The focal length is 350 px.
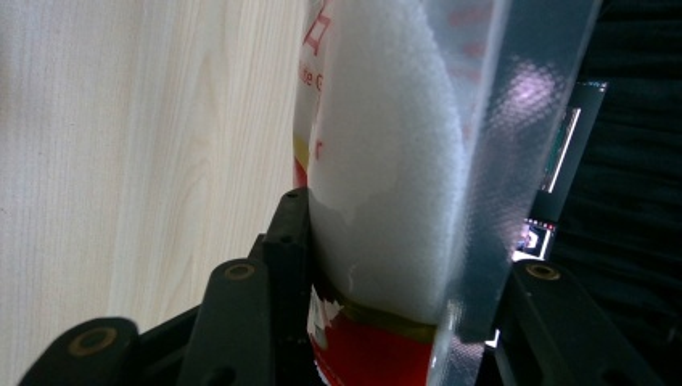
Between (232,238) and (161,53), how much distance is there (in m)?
0.177

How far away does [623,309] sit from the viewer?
1.656 metres

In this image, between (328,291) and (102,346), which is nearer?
(102,346)

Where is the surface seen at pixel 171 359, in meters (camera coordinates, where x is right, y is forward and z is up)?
(-0.031, 0.063, -0.030)

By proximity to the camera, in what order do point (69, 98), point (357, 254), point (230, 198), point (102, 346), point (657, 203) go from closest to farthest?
1. point (102, 346)
2. point (357, 254)
3. point (69, 98)
4. point (230, 198)
5. point (657, 203)

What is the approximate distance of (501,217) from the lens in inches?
2.49

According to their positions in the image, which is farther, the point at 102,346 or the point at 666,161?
the point at 666,161

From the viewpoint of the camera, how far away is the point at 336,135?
0.232ft

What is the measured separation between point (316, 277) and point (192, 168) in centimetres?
20.9

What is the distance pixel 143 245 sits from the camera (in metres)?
0.240

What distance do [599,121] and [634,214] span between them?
0.462 meters

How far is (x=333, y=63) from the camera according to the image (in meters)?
0.068

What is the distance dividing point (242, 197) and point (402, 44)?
0.957 ft

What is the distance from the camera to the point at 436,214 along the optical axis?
6.4 centimetres

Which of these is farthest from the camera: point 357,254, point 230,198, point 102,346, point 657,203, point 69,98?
point 657,203

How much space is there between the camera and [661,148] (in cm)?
151.8

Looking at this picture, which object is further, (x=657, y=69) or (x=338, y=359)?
(x=657, y=69)

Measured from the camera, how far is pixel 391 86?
0.061 metres

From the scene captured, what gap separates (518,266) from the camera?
7.2 cm

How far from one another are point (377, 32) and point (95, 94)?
0.186 m

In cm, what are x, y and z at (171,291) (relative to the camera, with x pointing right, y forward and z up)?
(-13.5, 27.8, -7.9)

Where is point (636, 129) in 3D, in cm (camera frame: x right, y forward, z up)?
(130.5, 153.1, 27.9)

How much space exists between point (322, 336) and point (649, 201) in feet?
6.680
